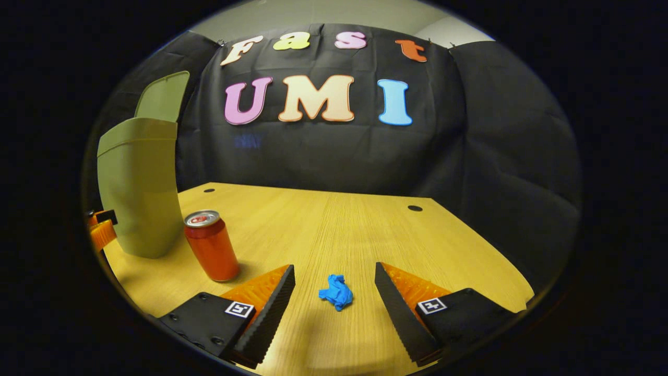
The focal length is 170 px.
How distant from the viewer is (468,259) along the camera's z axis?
267 mm

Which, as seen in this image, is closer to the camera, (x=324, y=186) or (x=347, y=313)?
(x=347, y=313)

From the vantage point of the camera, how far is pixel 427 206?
612 mm

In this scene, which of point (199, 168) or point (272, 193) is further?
point (199, 168)

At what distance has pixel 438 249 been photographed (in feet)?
1.040

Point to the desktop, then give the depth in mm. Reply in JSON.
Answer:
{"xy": [323, 224], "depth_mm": 423}

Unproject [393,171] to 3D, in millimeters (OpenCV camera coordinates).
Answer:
(282, -174, 741)

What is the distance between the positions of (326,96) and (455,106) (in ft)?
2.320

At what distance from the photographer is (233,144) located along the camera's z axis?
28.39 inches

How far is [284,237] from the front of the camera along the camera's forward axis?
0.350 metres

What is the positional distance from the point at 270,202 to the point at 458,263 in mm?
569

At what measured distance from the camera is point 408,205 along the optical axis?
24.05 inches

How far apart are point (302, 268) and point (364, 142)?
64.3 centimetres

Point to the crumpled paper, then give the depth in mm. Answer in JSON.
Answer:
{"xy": [336, 292], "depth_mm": 197}

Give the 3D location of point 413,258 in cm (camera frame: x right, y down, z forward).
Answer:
(15.7, 11.7, 29.4)

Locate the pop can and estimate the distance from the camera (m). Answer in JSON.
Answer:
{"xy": [212, 253], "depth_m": 0.175}

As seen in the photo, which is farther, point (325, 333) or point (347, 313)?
point (347, 313)

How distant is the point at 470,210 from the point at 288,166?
3.199 ft

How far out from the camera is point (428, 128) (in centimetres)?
66.3

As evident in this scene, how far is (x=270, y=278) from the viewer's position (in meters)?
0.121
